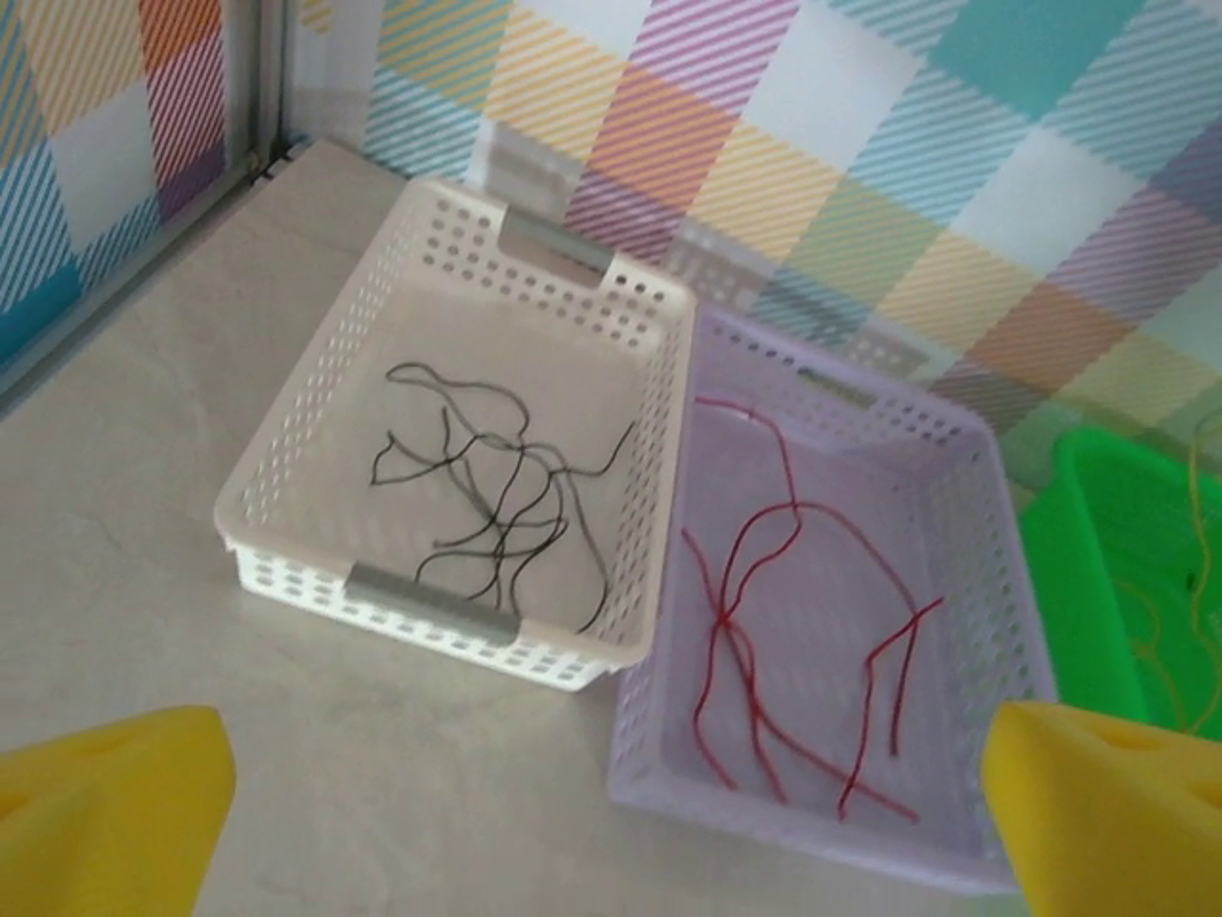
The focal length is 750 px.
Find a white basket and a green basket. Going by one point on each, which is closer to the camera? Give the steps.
White basket: pixel (472, 287), depth ≈ 55.1 cm
Green basket: pixel (1100, 574), depth ≈ 49.6 cm
Comparison: 49.6 < 55.1
Closer: green basket
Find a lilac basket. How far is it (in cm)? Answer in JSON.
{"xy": [902, 459], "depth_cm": 60.9}
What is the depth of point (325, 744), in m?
0.361
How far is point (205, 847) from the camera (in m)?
0.089
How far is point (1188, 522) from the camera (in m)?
0.636
